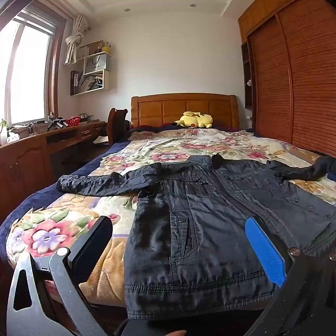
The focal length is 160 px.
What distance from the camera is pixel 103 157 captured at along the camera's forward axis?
3.068 feet

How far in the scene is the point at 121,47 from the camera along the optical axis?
5.660ft

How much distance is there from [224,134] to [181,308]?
162.9cm

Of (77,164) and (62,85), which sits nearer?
(77,164)

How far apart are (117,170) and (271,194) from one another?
600 mm

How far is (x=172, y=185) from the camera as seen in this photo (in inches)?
19.22

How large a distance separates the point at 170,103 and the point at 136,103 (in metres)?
0.432

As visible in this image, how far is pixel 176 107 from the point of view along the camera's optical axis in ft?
6.305

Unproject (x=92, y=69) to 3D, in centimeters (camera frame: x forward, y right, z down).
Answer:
(165.8, -101.6, -130.8)

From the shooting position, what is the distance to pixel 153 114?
1939 mm

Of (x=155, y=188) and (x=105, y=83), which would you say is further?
(x=105, y=83)

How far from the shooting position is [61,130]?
1.163 m

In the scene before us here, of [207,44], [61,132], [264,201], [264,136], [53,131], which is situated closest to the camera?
[264,201]

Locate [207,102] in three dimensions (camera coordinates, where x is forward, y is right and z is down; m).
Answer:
(1.908, 0.503, -0.855)

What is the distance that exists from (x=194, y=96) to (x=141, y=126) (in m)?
0.783

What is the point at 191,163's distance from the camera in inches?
26.49

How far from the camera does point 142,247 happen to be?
226 millimetres

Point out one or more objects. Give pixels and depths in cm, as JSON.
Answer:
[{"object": "bed", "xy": [61, 232], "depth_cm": 27.3}]
